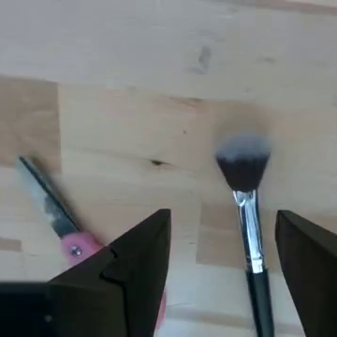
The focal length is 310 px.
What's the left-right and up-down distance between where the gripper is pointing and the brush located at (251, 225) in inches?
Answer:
0.7 inches to the right and 1.0 inches down, then it's aligned.
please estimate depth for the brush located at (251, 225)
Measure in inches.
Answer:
6.1 inches from the camera.
